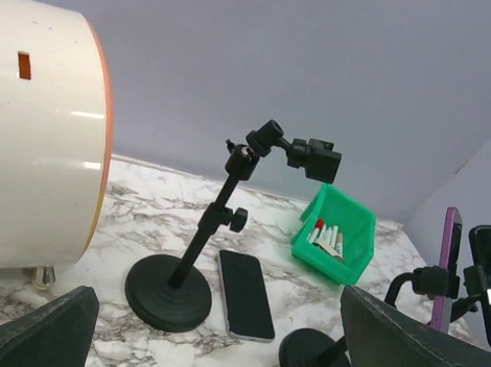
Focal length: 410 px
[INFO] the stand located at (167,291) forward separation from the jaw tips along the gripper's axis: 19.5 cm
[INFO] remaining TCP advance to the purple-cased phone: 11.3 cm
[INFO] distance from fingertips to the cream cylinder: 22.6 cm
